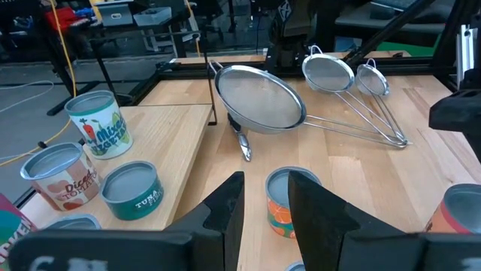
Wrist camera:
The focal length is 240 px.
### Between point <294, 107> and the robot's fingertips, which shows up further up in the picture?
Point <294, 107>.

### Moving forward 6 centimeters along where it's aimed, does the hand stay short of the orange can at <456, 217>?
Yes.

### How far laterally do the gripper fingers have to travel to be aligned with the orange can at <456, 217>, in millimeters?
right by 175

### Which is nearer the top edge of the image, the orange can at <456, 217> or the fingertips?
The fingertips.

